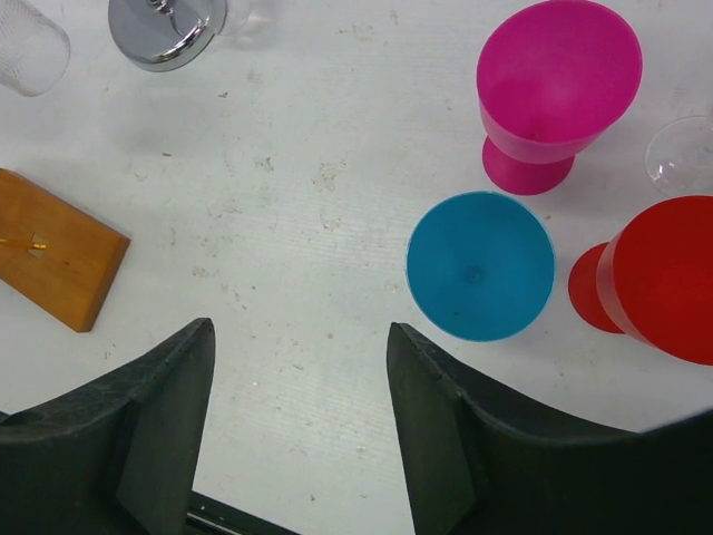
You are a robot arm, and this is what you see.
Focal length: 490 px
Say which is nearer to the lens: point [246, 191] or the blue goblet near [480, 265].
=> the blue goblet near [480, 265]
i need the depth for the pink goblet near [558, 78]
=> approximately 28.2 cm
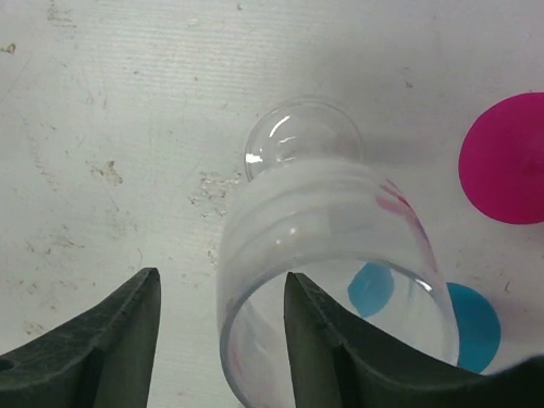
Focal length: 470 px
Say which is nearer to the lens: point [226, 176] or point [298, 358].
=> point [298, 358]
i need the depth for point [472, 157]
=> approximately 28.0 cm
